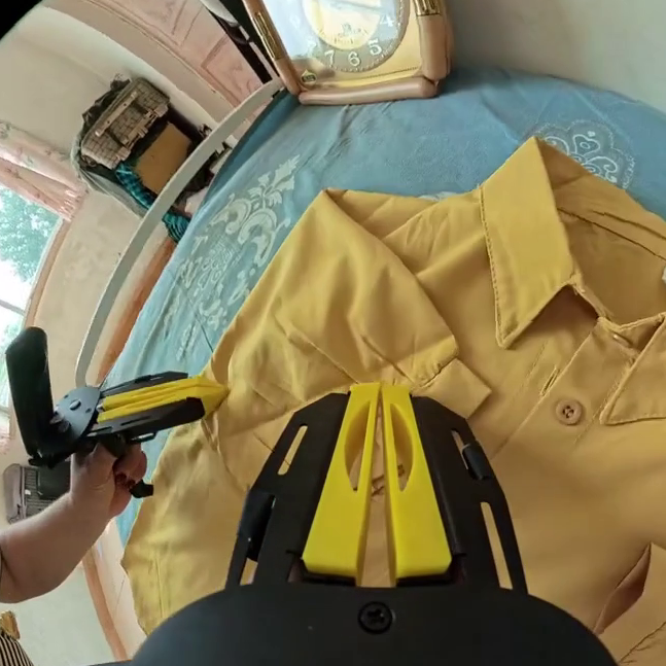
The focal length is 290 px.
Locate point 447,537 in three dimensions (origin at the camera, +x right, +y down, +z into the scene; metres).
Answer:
(0.026, 0.048, 0.052)

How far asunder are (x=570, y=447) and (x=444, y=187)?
23.0 cm

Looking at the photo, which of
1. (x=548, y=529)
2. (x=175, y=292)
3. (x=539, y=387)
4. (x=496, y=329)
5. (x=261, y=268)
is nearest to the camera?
(x=548, y=529)

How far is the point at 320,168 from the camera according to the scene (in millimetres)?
358

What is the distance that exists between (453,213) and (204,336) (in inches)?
12.53

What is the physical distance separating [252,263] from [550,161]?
328 millimetres

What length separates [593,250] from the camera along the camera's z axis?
0.134 m

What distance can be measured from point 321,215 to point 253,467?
22.9 cm

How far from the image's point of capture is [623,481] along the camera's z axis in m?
0.079

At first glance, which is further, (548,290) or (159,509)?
(159,509)

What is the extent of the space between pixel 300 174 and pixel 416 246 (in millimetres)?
263

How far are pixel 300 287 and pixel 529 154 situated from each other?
7.67 inches

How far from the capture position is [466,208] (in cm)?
18.2

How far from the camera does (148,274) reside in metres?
2.422

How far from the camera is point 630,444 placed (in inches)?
3.29

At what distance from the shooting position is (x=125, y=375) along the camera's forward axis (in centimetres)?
50.8

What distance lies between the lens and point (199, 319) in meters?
0.389

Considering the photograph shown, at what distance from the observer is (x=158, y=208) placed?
1.628ft

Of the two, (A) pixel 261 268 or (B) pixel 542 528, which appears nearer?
(B) pixel 542 528

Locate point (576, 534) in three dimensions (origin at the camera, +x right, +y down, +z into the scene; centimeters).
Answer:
(11.9, 9.4, 8.2)

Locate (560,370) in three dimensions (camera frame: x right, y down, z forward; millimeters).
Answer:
(123, 15, 124)

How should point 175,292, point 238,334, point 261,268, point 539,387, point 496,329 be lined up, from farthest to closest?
point 175,292, point 261,268, point 238,334, point 496,329, point 539,387

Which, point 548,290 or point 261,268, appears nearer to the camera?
point 548,290
